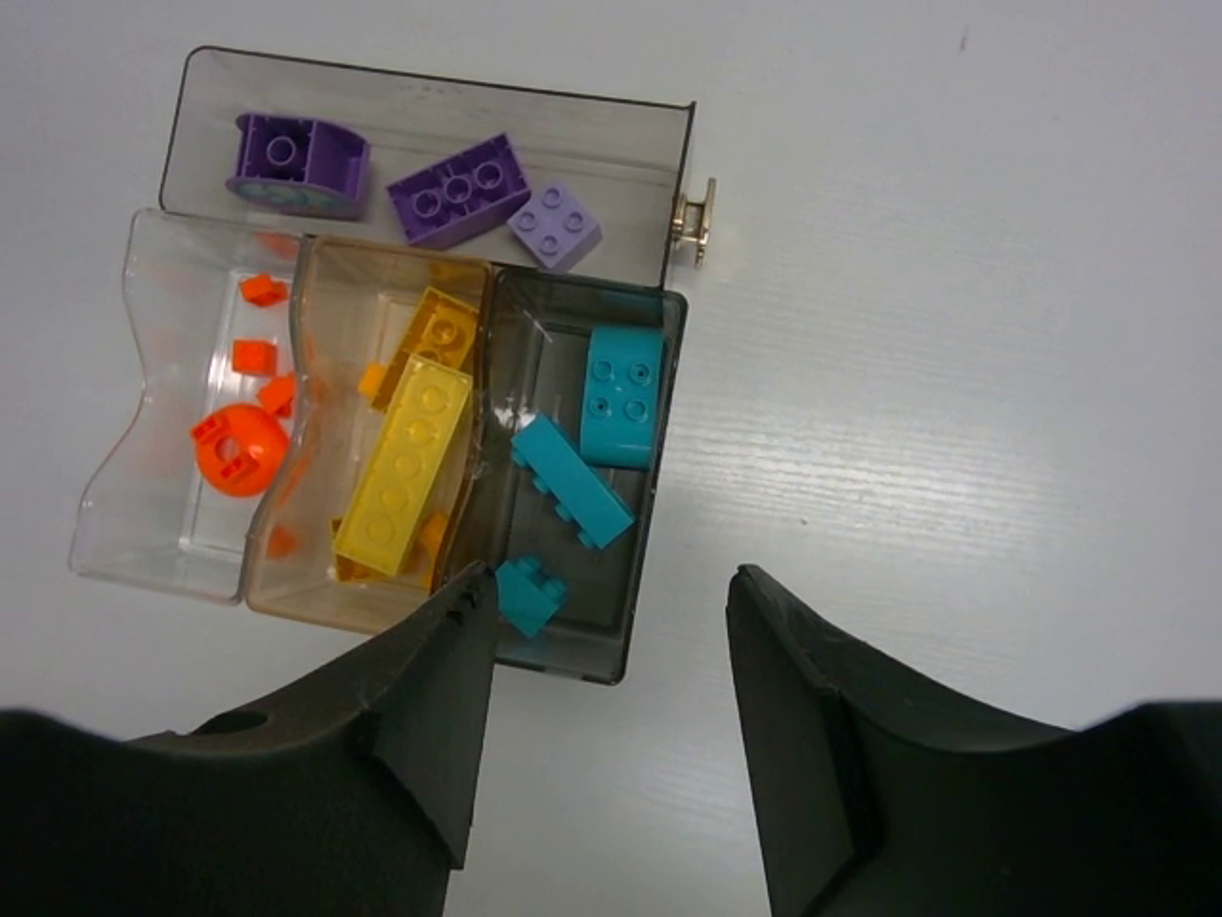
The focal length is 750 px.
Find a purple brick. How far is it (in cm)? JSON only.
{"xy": [464, 195], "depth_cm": 36.2}
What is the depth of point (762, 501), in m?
0.359
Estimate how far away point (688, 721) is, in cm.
35.7
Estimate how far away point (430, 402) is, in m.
0.340
